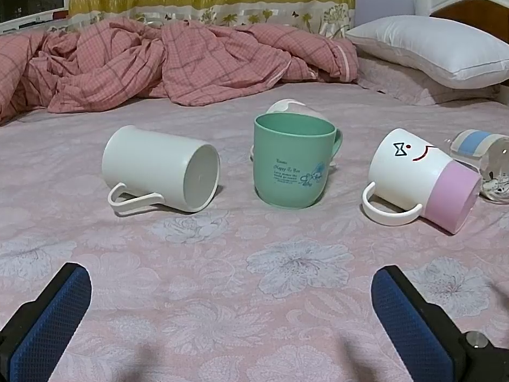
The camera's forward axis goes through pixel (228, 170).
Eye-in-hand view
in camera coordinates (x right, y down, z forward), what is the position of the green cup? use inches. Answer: (2.6, -0.4, 13.0)
